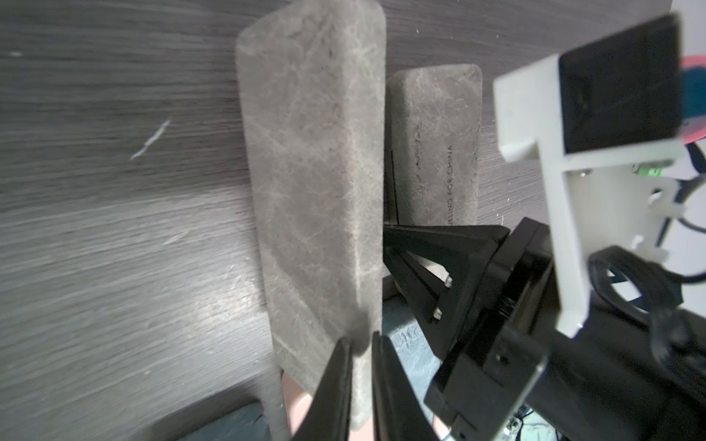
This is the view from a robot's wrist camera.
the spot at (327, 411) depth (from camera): 6 centimetres
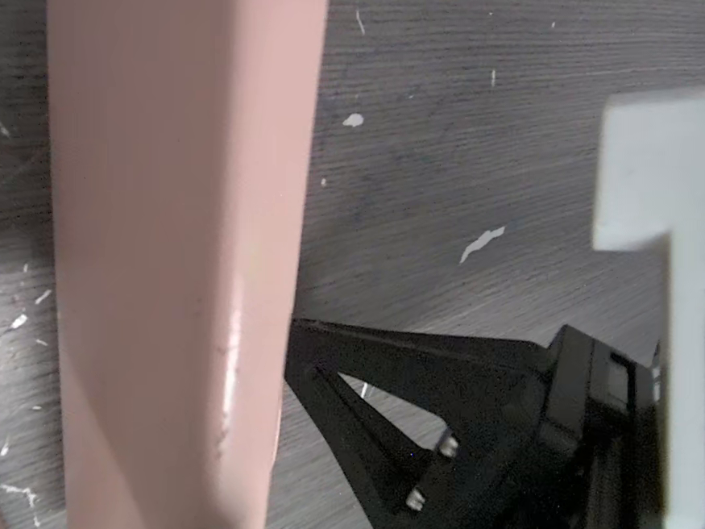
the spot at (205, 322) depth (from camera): 8 centimetres
